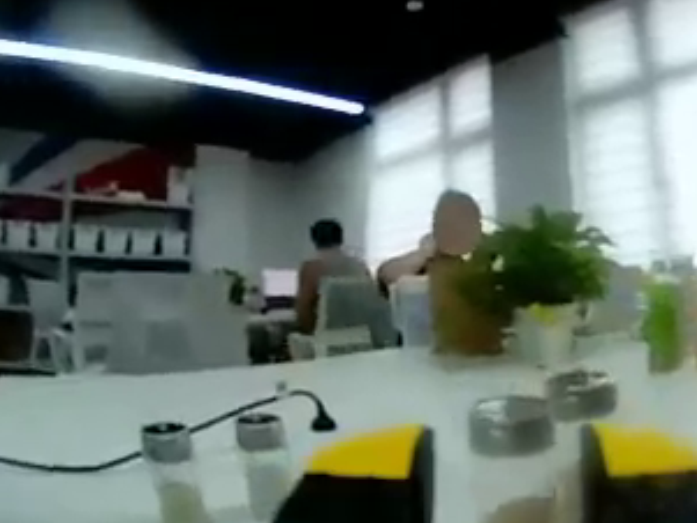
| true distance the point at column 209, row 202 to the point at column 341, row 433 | 4.906 metres |
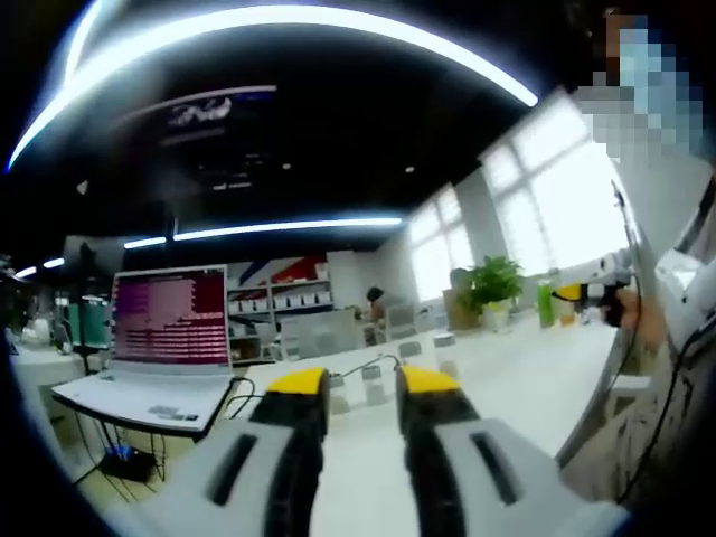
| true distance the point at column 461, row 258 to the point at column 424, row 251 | 0.984 metres |
